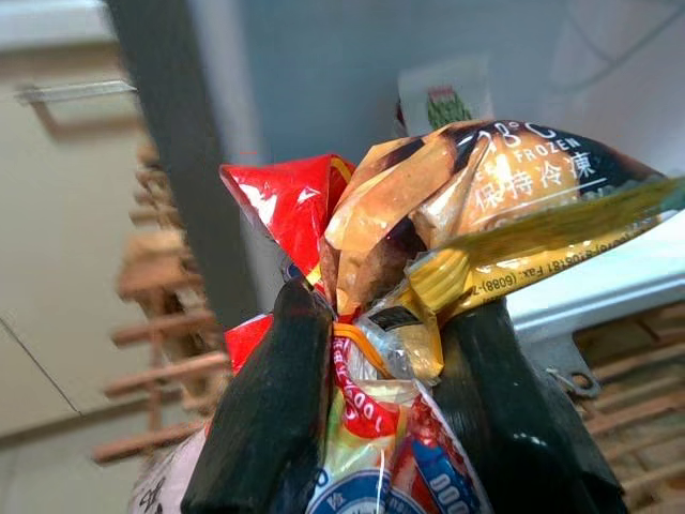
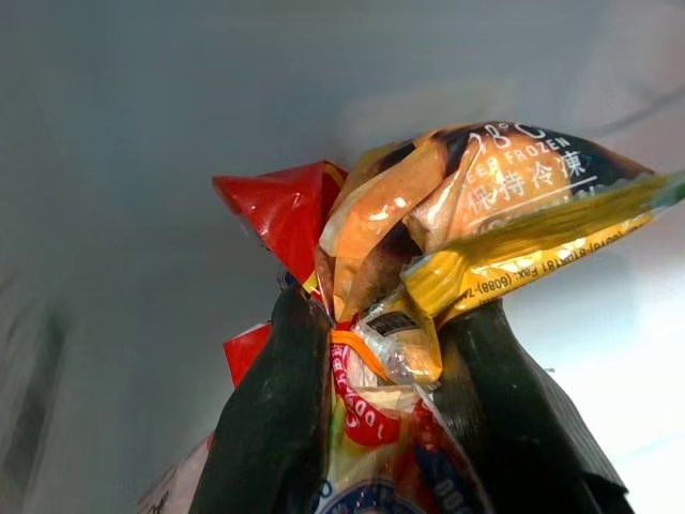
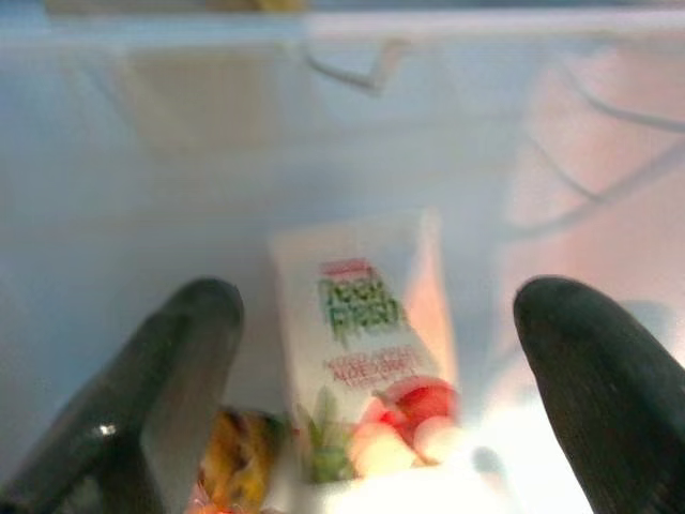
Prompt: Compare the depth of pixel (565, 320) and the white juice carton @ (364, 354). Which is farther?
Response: Looks like the white juice carton @ (364, 354).

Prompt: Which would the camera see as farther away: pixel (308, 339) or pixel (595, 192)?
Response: The farther one is pixel (595, 192).

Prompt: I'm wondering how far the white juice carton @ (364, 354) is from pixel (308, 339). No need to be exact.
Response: That's roughly 1 inch.

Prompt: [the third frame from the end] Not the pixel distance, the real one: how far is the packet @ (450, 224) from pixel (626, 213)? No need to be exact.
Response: It's about 1 inch.

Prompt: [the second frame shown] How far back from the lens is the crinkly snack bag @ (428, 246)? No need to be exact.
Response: About 3 inches.

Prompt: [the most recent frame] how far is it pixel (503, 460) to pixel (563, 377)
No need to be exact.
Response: It comes to 7 inches.

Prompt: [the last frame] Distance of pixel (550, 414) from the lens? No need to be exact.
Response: 3 inches, roughly.

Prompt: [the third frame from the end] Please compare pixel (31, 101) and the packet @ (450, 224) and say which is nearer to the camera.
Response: The packet @ (450, 224).

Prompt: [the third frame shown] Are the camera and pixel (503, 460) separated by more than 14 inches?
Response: No

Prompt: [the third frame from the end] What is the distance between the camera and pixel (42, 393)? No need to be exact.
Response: About 33 inches from the camera.

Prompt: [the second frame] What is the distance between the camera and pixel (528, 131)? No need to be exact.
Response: I'd estimate 3 inches.

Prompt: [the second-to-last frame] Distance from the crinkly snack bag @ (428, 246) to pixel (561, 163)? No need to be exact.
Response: Just about 1 inch.

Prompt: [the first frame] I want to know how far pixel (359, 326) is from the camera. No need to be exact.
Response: Somewhere near 3 inches.

